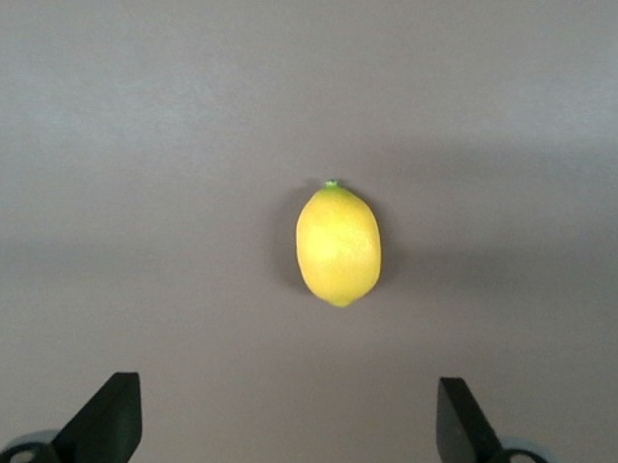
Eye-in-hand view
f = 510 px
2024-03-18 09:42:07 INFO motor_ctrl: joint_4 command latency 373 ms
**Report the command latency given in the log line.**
373 ms

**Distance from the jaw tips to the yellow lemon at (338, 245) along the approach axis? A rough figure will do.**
~19cm

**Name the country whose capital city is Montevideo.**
Uruguay

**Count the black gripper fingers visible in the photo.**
Two fingers

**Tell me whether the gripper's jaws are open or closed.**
The jaws are open, with a wide gap between them.

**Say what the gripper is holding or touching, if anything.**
The gripper isn't holding or touching anything.

